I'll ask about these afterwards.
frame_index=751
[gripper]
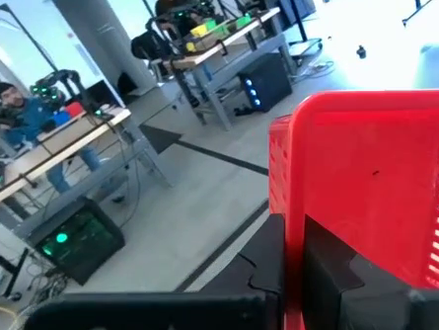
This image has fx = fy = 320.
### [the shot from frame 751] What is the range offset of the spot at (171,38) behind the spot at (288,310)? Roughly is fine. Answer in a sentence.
How much farther the spot at (171,38) is than the spot at (288,310) from the camera: 3.6 meters.

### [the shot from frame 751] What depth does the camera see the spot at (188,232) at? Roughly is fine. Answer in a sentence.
The z-distance from the camera to the spot at (188,232) is 2.5 meters.

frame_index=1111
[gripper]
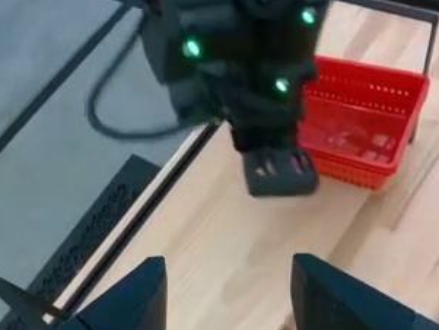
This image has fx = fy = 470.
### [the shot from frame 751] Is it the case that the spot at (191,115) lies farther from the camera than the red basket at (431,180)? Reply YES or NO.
YES.

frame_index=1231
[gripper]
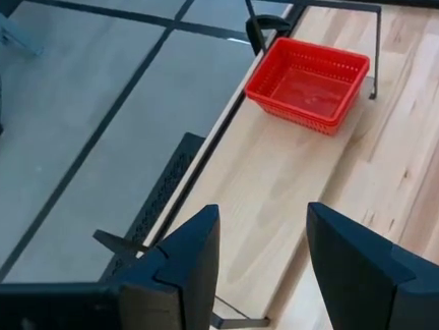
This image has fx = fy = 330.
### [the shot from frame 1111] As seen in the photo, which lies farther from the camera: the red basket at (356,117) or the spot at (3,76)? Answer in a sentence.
Of the red basket at (356,117) and the spot at (3,76), the one sitting further away is the spot at (3,76).

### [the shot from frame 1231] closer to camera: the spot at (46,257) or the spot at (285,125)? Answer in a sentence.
Checking the spot at (46,257) against the spot at (285,125), the one with less depth is the spot at (285,125).

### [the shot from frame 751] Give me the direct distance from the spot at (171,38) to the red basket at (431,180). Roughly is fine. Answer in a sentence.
The spot at (171,38) and the red basket at (431,180) are 3.9 meters apart.

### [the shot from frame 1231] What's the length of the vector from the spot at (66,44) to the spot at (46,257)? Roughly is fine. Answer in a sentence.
The spot at (66,44) and the spot at (46,257) are 1.7 meters apart.

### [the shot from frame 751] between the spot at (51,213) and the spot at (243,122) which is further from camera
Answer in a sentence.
Between the spot at (51,213) and the spot at (243,122), the greater distance from the camera belongs to the spot at (243,122).

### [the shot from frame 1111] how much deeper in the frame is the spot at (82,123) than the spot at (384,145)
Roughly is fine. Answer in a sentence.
Subtracting the depth of the spot at (384,145) from that of the spot at (82,123) gives 1.4 meters.

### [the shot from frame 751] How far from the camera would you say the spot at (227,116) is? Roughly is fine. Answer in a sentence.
Relative to the camera, the spot at (227,116) sits at a depth of 3.8 meters.

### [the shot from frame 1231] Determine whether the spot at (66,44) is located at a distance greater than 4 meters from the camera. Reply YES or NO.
NO.

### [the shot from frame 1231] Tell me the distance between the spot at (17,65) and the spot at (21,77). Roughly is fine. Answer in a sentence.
Going straight from the spot at (17,65) to the spot at (21,77) covers 0.2 meters.

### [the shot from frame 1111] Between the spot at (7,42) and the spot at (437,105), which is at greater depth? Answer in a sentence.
Depth comparison of the spot at (7,42) and the spot at (437,105): the farther is the spot at (7,42).

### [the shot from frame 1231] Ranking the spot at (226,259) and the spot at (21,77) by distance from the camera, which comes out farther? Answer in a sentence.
Comparing the spot at (21,77) and the spot at (226,259), the more distant object is the spot at (21,77).

